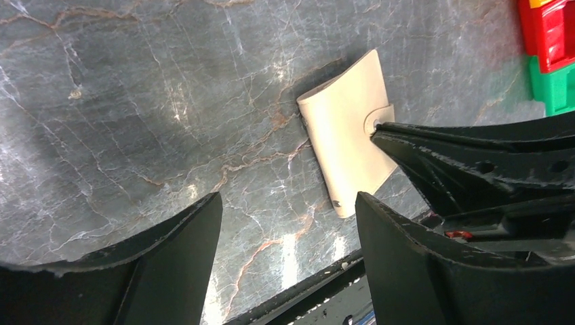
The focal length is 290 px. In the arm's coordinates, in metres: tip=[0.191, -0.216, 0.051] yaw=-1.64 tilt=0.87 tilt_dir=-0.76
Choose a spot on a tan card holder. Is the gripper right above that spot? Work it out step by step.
Tan card holder: pixel (344, 106)
Going straight down, the gripper lands at: (245, 179)
Error right in the picture ≈ 0.069 m
Error up in the picture ≈ 0.043 m
Picture right, in the arm's axes = (cos(yaw), sin(yaw)) = (cos(-1.64), sin(-1.64)) = (-0.069, -0.998)
Picture up, in the arm's axes = (-sin(yaw), cos(yaw)) = (0.998, -0.069)
Move = error right × picture right + error up × picture up = 0.069 × (-0.069, -0.998) + 0.043 × (0.998, -0.069) = (0.038, -0.072) m
Target = tip + move = (0.191, -0.216) + (0.038, -0.072) = (0.229, -0.288) m
Length of the move = √(0.038² + (-0.072)²) = 0.081 m
Lined up (within 0.02 m)? 0.081 ≥ 0.02, so no
